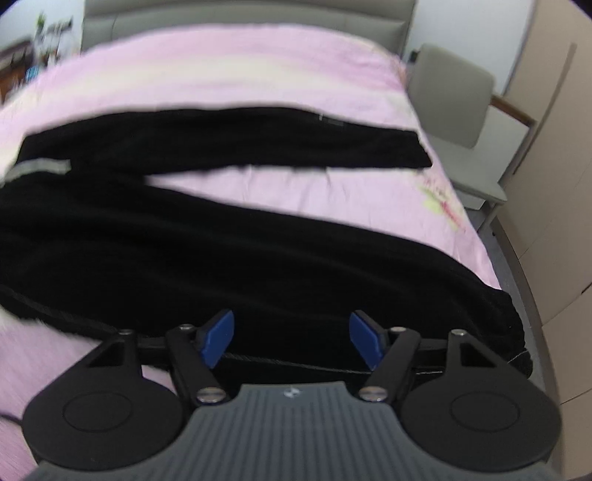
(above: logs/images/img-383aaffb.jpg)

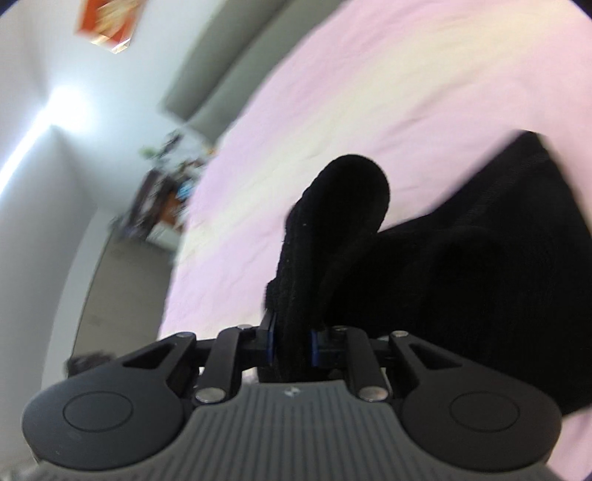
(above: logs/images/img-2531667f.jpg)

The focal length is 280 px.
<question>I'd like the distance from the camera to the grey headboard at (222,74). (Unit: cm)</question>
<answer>105.2cm</answer>
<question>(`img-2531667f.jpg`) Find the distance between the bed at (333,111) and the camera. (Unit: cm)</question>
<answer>49.4cm</answer>
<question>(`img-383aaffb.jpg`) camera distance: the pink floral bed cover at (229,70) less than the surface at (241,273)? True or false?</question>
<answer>false</answer>
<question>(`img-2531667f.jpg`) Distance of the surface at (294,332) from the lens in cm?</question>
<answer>11.0cm</answer>
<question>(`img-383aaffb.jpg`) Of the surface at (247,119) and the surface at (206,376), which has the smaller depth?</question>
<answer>the surface at (206,376)</answer>
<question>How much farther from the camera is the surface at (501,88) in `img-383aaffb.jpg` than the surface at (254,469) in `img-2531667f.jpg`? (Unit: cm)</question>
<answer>111.0cm</answer>
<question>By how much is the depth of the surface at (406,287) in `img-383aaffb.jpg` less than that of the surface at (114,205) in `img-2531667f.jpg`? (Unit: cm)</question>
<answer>213.2cm</answer>
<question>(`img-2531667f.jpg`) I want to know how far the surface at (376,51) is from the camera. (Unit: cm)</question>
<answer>42.6cm</answer>
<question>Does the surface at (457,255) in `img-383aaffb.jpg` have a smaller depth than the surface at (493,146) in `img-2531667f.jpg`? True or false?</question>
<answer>false</answer>
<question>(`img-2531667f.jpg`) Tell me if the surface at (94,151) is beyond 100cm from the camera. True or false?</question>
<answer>true</answer>
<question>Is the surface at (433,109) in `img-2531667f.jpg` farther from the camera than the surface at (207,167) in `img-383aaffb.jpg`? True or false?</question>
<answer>false</answer>
